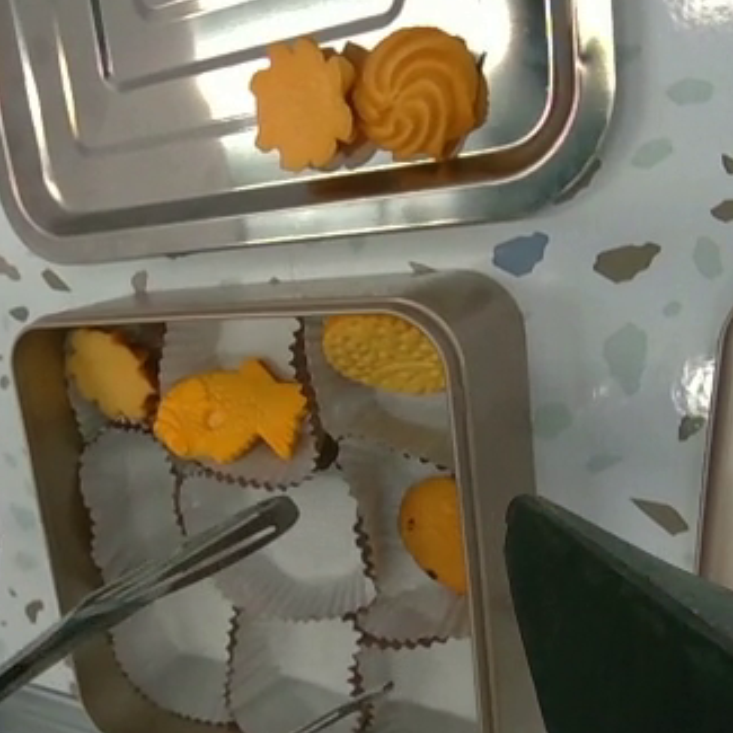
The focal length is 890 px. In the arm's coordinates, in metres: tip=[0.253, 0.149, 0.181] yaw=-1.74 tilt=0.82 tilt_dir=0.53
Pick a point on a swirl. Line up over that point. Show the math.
Swirl: pixel (422, 93)
Going straight down, the gripper lands at: (557, 346)
Offset right in the picture ≈ -0.042 m
Offset up in the picture ≈ 0.077 m
Picture right, in the arm's axes = (cos(yaw), sin(yaw)) = (cos(-1.74), sin(-1.74)) = (-0.168, -0.986)
Picture up, in the arm's axes = (-sin(yaw), cos(yaw)) = (0.986, -0.168)
Move = offset right * picture right + offset up * picture up = -0.042 * (-0.168, -0.986) + 0.077 * (0.986, -0.168) = (0.083, 0.028) m
Goal = tip + move = (0.253, 0.149) + (0.083, 0.028) = (0.336, 0.177) m
Length of the move = sqrt(0.083^2 + 0.028^2) = 0.088 m
Lined up to begin with (within 0.02 m)? 0.088 >= 0.02, so no
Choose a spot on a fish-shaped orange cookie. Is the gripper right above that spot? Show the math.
Fish-shaped orange cookie: pixel (217, 413)
Going straight down, the gripper lands at: (557, 346)
Offset right in the picture ≈ -0.116 m
Offset up in the picture ≈ -0.035 m
Picture right, in the arm's axes = (cos(yaw), sin(yaw)) = (cos(-1.74), sin(-1.74)) = (-0.168, -0.986)
Picture up, in the arm's axes = (-sin(yaw), cos(yaw)) = (0.986, -0.168)
Move = offset right * picture right + offset up * picture up = -0.116 * (-0.168, -0.986) + (-0.035) * (0.986, -0.168) = (-0.015, 0.120) m
Goal = tip + move = (0.253, 0.149) + (-0.015, 0.120) = (0.238, 0.269) m
Length of the move = sqrt((-0.015)^2 + 0.120^2) = 0.121 m
Lined up (within 0.02 m)? 0.121 >= 0.02, so no
